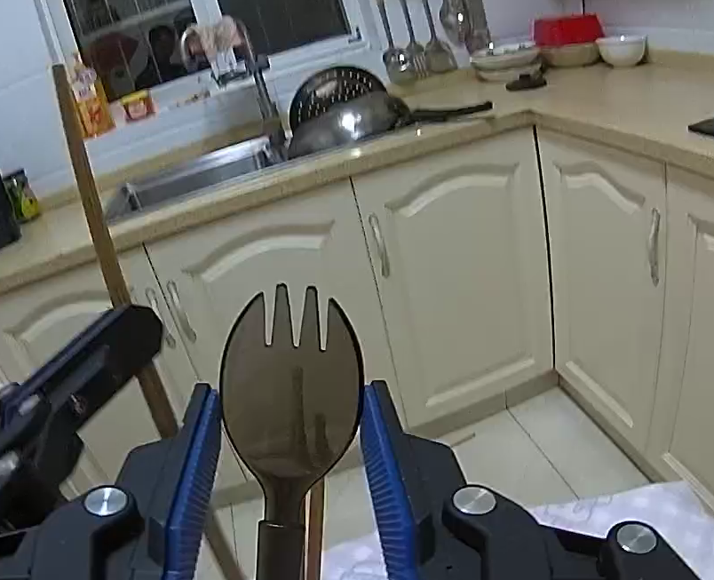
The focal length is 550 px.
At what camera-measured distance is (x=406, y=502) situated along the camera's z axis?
0.276 feet

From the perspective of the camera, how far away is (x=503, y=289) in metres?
1.29

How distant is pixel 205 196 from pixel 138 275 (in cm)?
20.9

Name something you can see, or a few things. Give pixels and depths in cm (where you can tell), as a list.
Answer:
- sink [190,177]
- wok [350,119]: 119.5 cm
- dark spork [288,390]: 12.5 cm

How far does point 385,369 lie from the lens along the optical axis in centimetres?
128.7

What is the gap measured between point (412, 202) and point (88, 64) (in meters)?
1.08

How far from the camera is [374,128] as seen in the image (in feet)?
3.85

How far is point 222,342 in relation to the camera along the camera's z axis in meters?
1.14

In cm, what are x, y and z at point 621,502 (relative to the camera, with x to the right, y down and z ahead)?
(19.6, 15.5, 34.7)

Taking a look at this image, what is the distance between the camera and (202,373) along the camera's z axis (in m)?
1.16

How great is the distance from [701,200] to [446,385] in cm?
80.2

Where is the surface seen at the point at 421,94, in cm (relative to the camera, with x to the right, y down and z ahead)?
(18.3, -52.5, 141.9)

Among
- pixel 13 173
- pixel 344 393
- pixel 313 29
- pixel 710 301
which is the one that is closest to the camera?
pixel 344 393

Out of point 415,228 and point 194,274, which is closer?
point 194,274

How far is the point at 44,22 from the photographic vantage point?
1.26 meters

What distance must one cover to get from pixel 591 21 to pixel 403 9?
22.92 inches

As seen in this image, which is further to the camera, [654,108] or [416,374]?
[416,374]

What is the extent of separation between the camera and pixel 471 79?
5.052 ft
